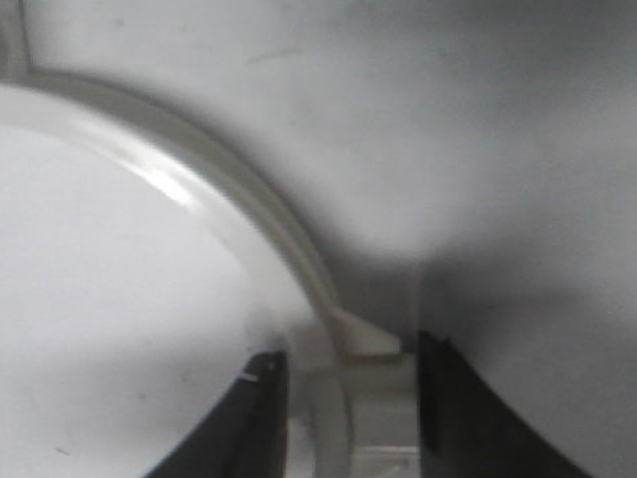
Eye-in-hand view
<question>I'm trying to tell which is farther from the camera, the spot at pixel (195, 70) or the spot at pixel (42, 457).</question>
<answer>The spot at pixel (42, 457)</answer>
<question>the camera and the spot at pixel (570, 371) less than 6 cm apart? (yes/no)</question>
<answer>No</answer>
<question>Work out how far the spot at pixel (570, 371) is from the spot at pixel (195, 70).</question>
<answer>~9.2 cm</answer>
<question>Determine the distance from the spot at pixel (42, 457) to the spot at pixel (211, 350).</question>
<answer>~4.6 cm</answer>
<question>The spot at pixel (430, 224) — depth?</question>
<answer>~12.4 cm</answer>
